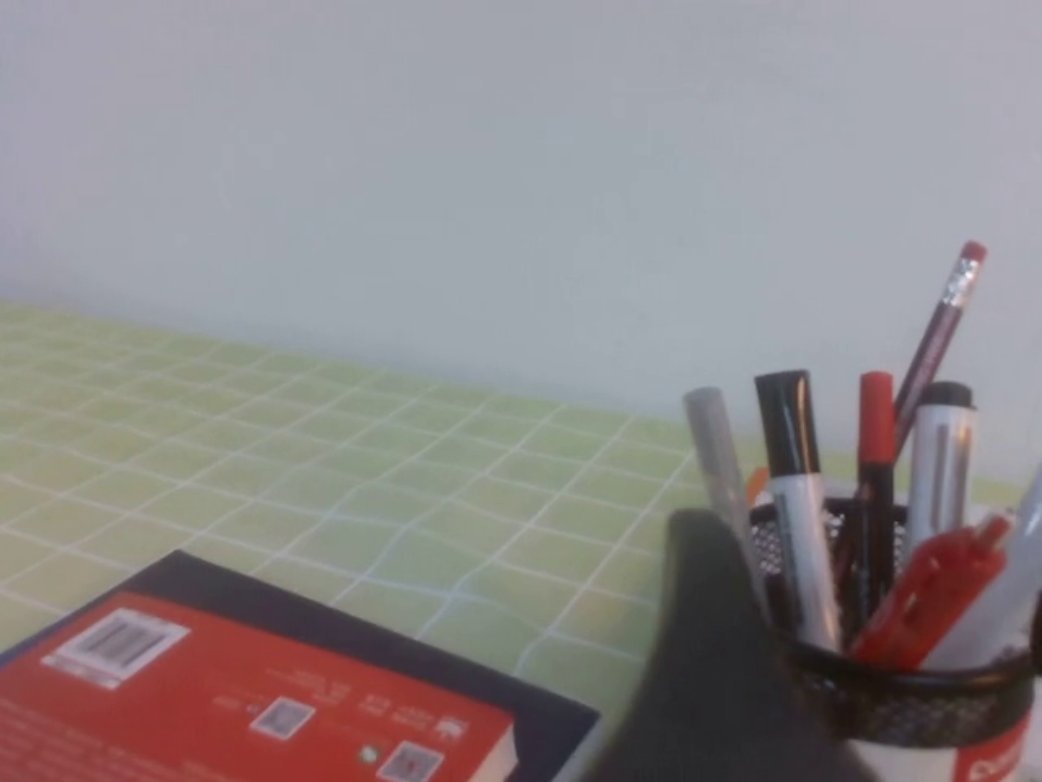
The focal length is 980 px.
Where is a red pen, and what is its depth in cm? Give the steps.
Position in the image: (956, 562)
Opposite edges: (908, 568), (962, 615)
Size in the image = sqrt((962 - 908)^2 + (615 - 568)^2) = 72 px
Physical size: about 1.5 cm
Distance = focal length * physical size / size in the image = 980 * 1.5 / 72 = 20.4 cm
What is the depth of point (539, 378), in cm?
67.2
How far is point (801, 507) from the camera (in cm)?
28.9
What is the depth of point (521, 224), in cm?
63.4
